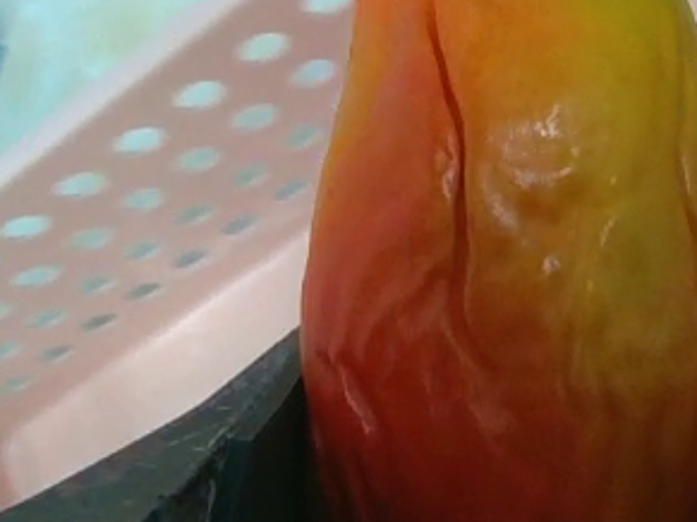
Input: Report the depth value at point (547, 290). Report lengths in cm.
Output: 10.1
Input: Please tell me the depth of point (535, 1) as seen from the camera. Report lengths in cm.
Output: 10.1
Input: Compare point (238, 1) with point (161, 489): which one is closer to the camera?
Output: point (161, 489)
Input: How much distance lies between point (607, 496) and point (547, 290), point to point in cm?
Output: 2.3
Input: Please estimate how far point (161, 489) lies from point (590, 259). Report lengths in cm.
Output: 4.4
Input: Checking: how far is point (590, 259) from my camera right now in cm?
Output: 10.0
